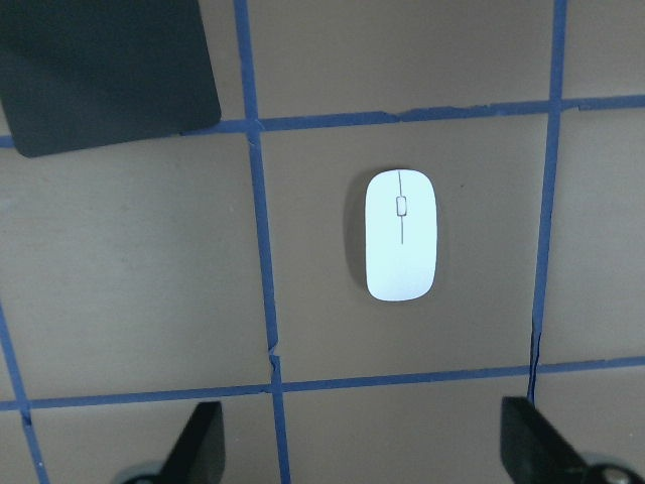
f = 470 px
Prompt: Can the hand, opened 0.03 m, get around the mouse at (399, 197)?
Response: no

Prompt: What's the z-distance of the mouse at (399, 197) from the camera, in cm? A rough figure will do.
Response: 36

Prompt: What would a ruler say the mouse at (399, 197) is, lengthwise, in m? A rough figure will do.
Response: 0.10

